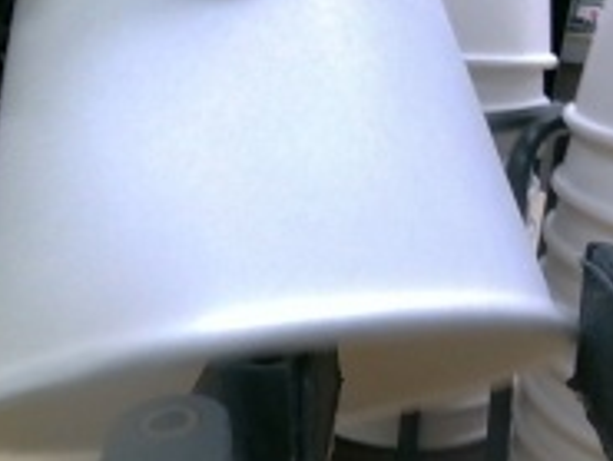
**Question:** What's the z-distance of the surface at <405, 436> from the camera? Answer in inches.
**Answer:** 9.4

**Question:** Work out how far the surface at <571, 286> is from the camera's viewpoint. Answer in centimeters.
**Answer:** 17.4

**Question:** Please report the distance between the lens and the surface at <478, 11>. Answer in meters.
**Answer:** 0.203

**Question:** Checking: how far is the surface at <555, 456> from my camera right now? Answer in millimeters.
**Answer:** 181

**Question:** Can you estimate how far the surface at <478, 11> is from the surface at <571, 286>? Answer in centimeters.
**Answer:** 8.4

